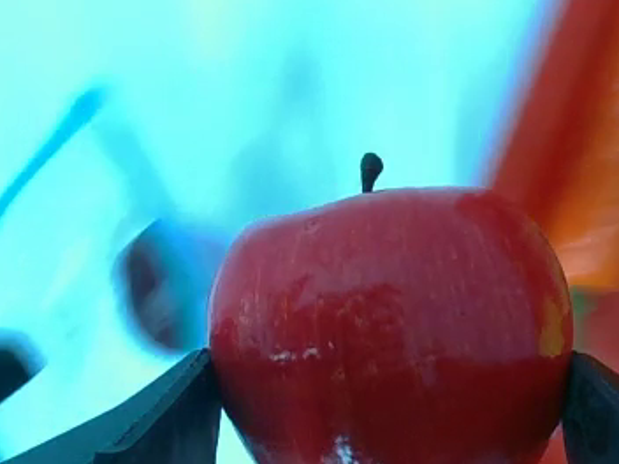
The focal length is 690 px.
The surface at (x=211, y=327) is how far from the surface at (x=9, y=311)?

My estimate is 43.5 centimetres.

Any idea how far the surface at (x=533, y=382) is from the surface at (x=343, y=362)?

They're about 3.3 centimetres apart.

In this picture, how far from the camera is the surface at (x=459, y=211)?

12.1 centimetres, roughly.

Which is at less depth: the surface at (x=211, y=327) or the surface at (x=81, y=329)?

The surface at (x=211, y=327) sits closer.

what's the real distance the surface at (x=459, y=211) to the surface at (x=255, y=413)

Estimated: 5.1 centimetres.

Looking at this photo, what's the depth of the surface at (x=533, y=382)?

Estimated at 11.2 centimetres.

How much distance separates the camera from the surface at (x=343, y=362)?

About 10.9 centimetres from the camera.

